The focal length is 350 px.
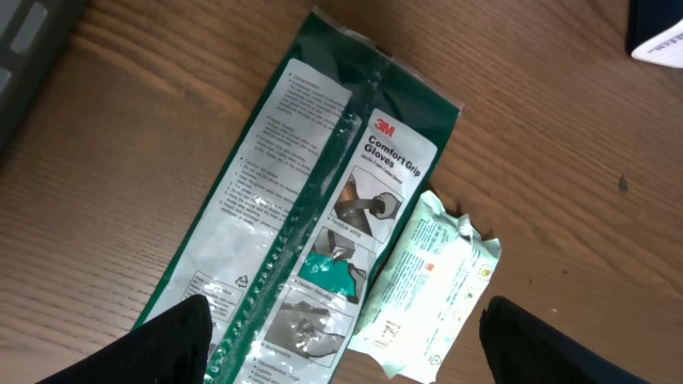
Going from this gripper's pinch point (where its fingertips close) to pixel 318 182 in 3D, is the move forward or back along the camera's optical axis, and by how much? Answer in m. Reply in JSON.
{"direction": "forward", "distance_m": 0.145}

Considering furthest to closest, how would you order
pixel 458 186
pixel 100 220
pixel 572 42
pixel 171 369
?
pixel 572 42, pixel 458 186, pixel 100 220, pixel 171 369

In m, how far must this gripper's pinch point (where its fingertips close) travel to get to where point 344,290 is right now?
0.15

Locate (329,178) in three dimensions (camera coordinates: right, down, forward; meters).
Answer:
(-0.010, -0.010, 0.241)

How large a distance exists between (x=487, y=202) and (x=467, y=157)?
0.137 feet

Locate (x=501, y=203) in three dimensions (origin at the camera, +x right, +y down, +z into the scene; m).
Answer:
(0.135, 0.009, 0.297)

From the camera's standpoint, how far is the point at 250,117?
0.790ft

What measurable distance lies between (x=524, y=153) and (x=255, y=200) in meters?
0.23

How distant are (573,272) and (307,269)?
9.84 inches

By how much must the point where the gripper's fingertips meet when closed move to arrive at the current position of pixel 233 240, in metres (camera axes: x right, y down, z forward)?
(-0.073, -0.002, 0.136)

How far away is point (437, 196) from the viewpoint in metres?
0.28

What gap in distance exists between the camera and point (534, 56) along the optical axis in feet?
1.00

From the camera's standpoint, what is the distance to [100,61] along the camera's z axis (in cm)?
22.3

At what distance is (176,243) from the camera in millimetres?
234

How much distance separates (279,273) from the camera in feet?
0.78

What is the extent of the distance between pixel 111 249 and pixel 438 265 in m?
0.22

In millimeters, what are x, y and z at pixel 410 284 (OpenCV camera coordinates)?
(48, 67, 252)

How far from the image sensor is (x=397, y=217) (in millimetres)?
258

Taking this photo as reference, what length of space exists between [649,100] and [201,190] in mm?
423

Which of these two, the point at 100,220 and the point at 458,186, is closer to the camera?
the point at 100,220

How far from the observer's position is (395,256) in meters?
0.26

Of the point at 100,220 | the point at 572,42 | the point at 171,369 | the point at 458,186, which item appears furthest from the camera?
the point at 572,42

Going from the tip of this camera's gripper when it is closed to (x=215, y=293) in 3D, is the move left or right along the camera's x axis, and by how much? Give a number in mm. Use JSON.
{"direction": "left", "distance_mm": 84}

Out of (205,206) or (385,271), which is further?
(385,271)

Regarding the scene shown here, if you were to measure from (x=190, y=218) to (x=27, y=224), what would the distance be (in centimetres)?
9.5

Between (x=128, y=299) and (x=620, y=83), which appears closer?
(x=128, y=299)

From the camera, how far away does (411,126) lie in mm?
264
